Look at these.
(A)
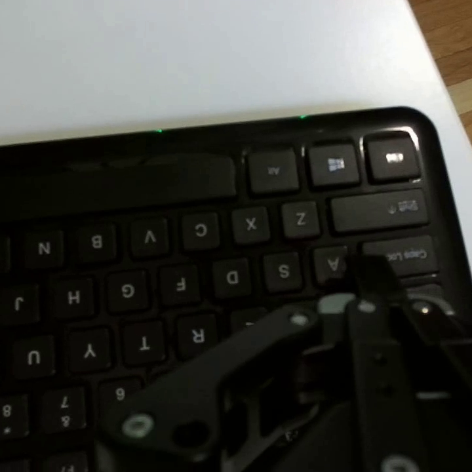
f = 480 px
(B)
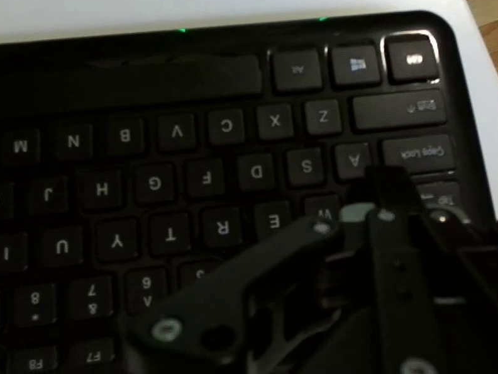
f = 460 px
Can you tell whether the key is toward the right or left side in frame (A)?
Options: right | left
left
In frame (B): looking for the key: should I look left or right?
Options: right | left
right
